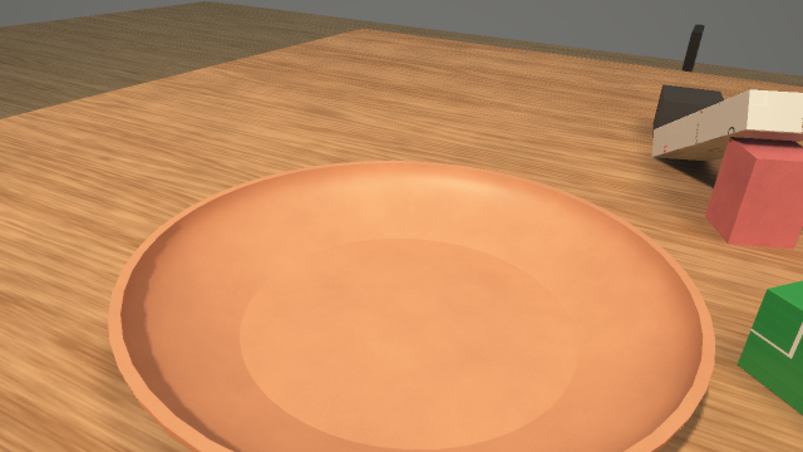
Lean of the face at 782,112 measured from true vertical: 27°
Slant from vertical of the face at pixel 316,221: 65°
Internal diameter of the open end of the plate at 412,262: 9.5 in
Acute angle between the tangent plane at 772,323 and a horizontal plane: 90°
